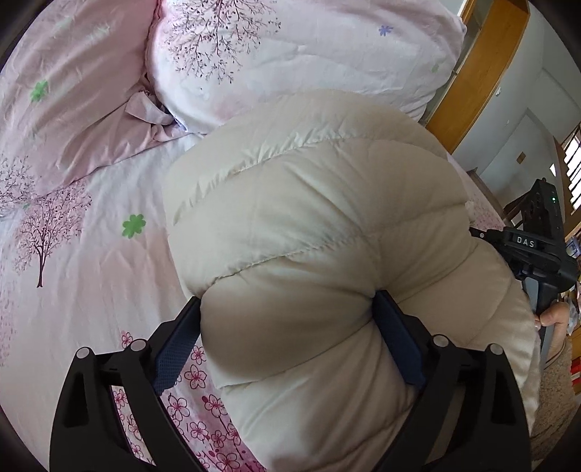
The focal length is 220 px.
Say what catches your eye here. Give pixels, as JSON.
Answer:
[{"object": "pink blossom-print bed", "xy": [84, 276]}]

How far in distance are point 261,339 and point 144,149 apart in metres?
0.24

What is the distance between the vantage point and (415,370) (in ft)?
0.21

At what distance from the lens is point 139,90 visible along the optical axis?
17.0cm

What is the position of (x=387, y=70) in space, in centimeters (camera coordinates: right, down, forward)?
(13.5, -22.6, 22.1)

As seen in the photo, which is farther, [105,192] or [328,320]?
[105,192]

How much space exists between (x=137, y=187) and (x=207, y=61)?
147 mm

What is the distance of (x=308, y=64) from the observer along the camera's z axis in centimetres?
19.8

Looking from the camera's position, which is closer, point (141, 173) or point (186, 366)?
point (186, 366)

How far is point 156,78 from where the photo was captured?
0.561 ft

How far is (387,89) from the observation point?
250mm

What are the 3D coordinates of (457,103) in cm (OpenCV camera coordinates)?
(116.9, -92.7, 101.5)

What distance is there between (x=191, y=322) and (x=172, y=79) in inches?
9.33

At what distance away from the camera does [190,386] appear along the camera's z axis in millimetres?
106

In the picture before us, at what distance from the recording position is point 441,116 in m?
1.17

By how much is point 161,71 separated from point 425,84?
1.286ft

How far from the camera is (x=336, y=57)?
0.20m

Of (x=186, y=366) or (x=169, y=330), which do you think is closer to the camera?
(x=169, y=330)
